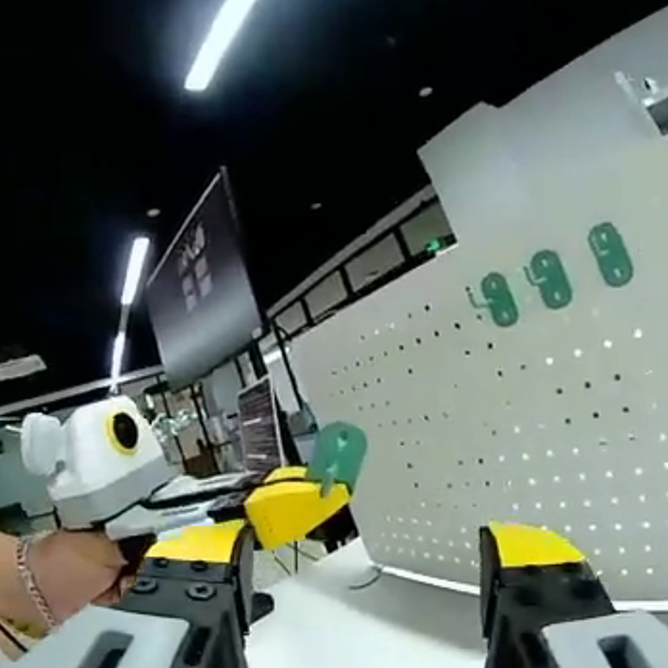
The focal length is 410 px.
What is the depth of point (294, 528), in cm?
17.5
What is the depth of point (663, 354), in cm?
22.3
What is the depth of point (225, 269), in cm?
77.7
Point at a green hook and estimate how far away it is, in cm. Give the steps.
Pixel: (340, 453)
Endpoints: (311, 450), (361, 464)
Apparent size = √((361 − 311)² + (464 − 450)²) = 52 px
True size ≈ 2.5 cm
Distance = focal length × true size ÷ apparent size = 410 × 2.5 ÷ 52 = 19.7 cm
